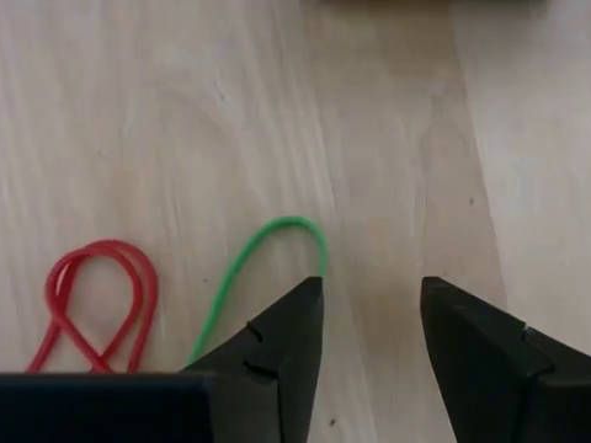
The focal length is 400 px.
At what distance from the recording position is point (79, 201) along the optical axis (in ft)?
0.402

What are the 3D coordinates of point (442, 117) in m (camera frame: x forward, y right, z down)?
(0.124, 0.047, -0.033)

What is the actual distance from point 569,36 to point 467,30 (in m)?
0.035

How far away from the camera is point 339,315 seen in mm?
119

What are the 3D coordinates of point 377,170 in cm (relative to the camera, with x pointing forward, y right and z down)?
(12.3, 2.6, -1.6)

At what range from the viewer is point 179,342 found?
0.389 feet

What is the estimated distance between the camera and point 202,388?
0.036m

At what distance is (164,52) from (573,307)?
0.151m

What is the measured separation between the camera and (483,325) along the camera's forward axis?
0.072 m

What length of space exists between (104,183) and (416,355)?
0.106m

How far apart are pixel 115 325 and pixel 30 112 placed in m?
0.068

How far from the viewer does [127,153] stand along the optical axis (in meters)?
0.124

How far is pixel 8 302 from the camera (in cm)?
12.0

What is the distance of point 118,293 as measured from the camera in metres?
0.120
